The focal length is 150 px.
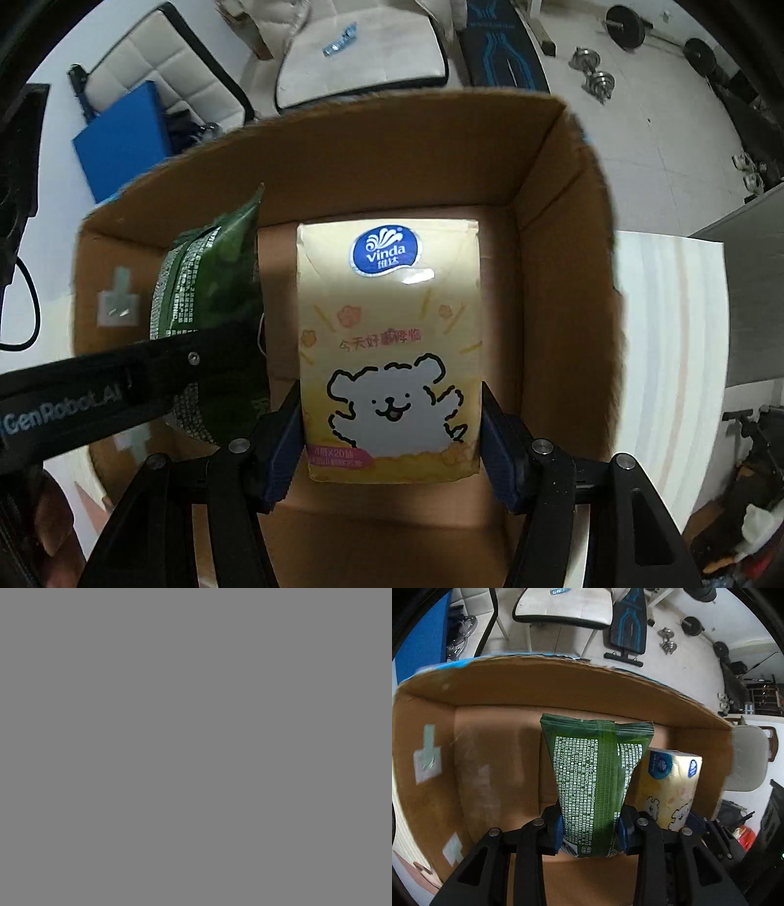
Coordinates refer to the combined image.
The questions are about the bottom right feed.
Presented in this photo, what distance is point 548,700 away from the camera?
5.86 inches

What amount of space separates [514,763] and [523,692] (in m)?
0.090

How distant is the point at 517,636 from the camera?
65.3 cm

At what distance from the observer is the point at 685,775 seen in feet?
0.381

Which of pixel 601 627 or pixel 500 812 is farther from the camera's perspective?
pixel 601 627

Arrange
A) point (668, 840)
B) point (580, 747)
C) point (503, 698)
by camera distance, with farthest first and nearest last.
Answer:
point (503, 698) → point (580, 747) → point (668, 840)

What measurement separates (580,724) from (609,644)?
106.3cm

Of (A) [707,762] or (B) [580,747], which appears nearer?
(B) [580,747]

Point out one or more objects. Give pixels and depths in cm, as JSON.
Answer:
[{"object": "open cardboard box", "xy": [495, 759], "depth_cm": 16.2}, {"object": "green wipes pack", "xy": [592, 781], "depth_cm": 9.5}, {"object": "white floor", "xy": [673, 666], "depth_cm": 105.1}]

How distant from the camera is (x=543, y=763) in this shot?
0.180m

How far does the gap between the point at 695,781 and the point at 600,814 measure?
0.104 meters

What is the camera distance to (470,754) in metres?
0.149

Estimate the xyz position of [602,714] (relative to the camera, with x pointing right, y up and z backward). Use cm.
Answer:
(1.8, 4.8, -19.4)

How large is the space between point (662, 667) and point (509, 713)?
4.293 ft

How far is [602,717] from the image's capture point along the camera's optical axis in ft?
0.641

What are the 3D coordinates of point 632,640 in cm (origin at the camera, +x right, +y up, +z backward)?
(31.0, 77.9, -81.0)

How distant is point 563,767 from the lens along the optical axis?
9.5 centimetres

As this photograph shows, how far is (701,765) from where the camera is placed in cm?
16.5
